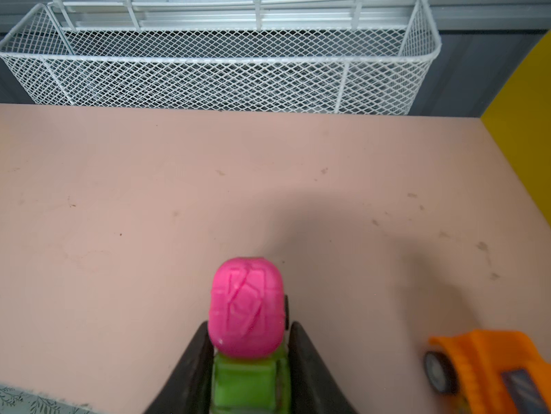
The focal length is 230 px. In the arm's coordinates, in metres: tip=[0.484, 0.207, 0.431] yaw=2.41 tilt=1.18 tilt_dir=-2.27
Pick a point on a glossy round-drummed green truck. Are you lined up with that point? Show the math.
Glossy round-drummed green truck: at (245, 297)
Spot straight below the gripper: (249, 334)
Error right in the image ≈ 0.001 m
Error up in the image ≈ 0.003 m
Image right, in the arm's axes = (cos(yaw), sin(yaw)) = (cos(2.41), sin(2.41)) = (-0.744, 0.668)
Image up, in the arm's axes = (-sin(yaw), cos(yaw)) = (-0.668, -0.744)
Move = error right · image right + error up · image up = 0.001 · (-0.744, 0.668) + 0.003 · (-0.668, -0.744) = (-0.003, -0.002) m
New position = tip + move = (0.484, 0.207) + (-0.003, -0.002) = (0.481, 0.205) m
Length of the move = √((-0.003)² + (-0.002)²) = 0.004 m
Lined up (within 0.02 m)? 0.004 < 0.02, so yes
